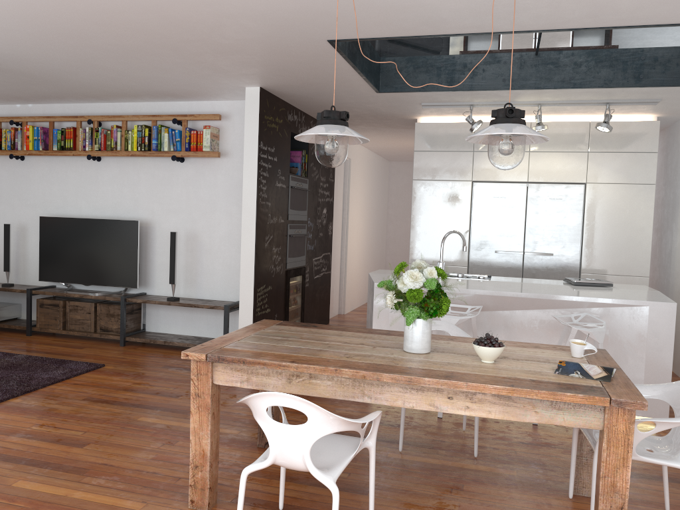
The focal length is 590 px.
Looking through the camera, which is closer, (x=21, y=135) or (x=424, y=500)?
(x=424, y=500)

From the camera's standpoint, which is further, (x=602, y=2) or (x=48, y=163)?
(x=48, y=163)

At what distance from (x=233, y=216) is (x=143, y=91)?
1455 mm

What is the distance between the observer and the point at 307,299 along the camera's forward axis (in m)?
6.80

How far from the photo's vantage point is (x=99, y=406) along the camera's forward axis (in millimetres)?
4082

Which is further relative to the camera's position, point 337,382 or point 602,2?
point 602,2

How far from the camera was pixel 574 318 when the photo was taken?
415cm

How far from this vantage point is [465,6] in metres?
3.12

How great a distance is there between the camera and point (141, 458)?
127 inches

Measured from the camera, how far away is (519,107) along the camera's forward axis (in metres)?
5.71

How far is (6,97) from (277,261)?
3397mm

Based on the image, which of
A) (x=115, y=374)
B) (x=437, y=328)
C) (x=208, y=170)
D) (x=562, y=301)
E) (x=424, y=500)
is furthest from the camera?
(x=208, y=170)

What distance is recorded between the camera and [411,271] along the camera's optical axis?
2741 millimetres

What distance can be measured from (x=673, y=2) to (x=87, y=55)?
12.6 ft

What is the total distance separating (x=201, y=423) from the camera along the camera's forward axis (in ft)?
8.74

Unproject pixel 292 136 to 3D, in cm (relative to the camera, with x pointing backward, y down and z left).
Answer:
(-636, -128, 51)

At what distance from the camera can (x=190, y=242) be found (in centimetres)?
609

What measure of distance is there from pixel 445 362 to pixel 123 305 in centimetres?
421

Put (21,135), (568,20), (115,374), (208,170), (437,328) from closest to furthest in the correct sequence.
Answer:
(568,20)
(437,328)
(115,374)
(208,170)
(21,135)

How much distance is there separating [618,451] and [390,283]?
1171mm

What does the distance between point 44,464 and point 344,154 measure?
7.43 ft

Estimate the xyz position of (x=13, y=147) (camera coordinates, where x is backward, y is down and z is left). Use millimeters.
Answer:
(-6424, -1177, 3560)

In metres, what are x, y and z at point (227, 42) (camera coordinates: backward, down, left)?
(-3.93, -1.42, 0.75)
